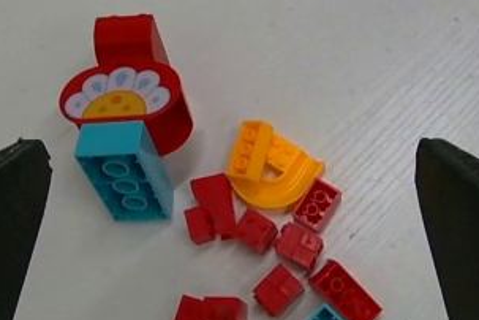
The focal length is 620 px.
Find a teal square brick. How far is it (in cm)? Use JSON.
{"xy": [117, 159], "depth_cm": 29.4}
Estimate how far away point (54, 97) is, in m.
0.38
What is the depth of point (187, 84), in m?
0.37
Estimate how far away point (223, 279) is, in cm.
31.8
